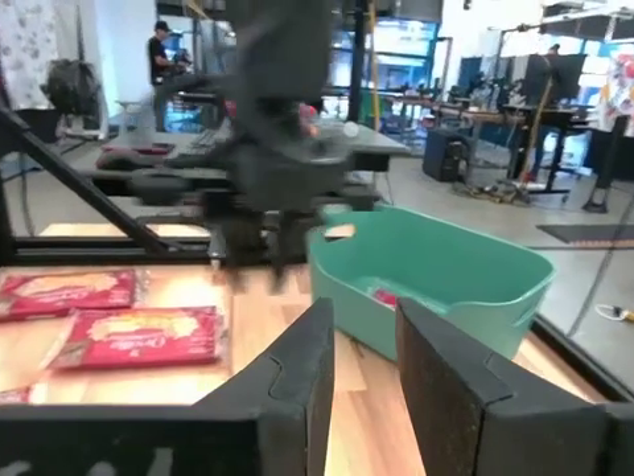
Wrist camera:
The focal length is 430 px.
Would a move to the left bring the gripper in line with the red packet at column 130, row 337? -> yes
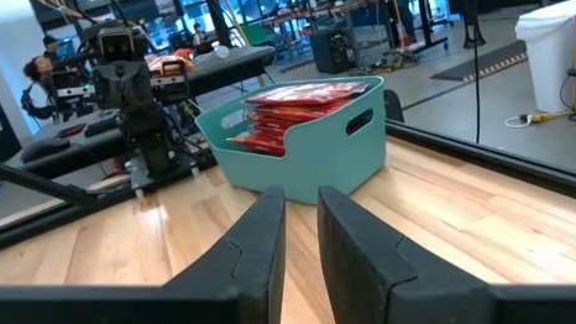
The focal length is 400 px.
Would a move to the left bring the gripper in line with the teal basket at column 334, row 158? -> no
